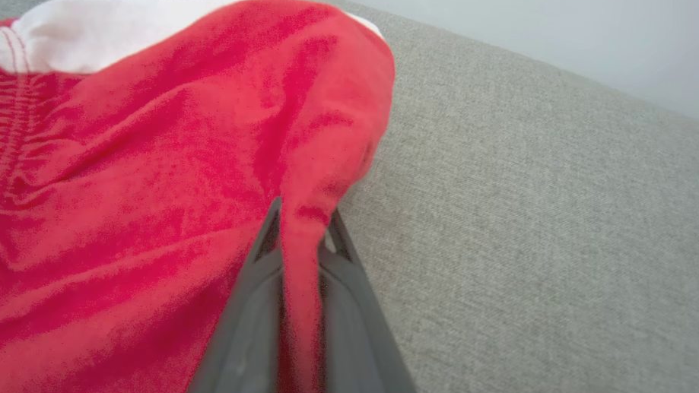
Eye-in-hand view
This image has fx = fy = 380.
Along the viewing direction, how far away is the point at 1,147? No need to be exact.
about 12 cm
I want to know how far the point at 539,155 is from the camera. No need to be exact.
about 18 cm
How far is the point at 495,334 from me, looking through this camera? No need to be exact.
about 13 cm
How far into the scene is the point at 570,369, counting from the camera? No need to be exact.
about 13 cm
